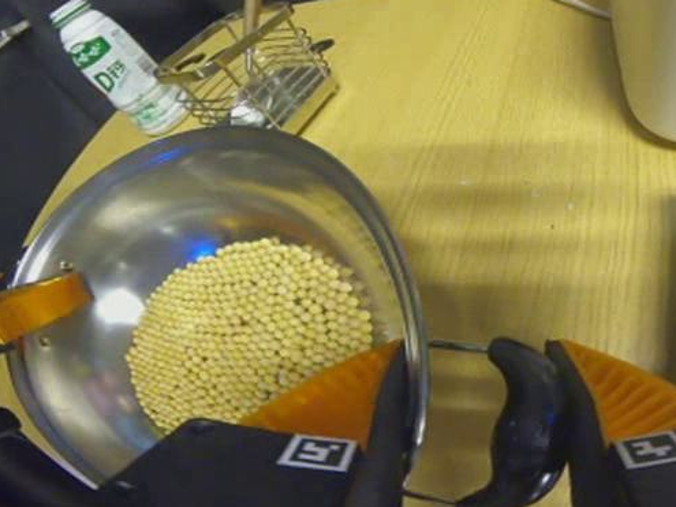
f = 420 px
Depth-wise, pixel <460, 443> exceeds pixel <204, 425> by 8 centimeters.
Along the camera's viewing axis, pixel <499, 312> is 18 centimeters out.
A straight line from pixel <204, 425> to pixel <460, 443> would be 12 centimeters long.
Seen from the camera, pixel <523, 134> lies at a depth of 22 centimeters.
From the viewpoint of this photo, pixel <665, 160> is 17 centimeters away.
